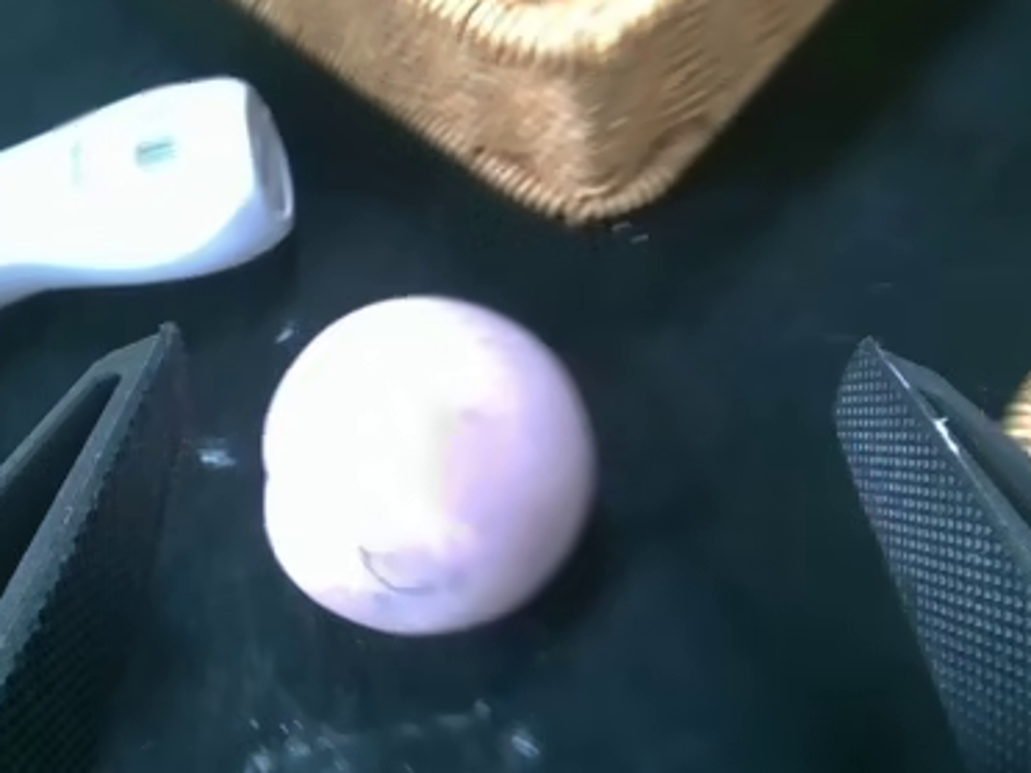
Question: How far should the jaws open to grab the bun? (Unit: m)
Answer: ~0.064m

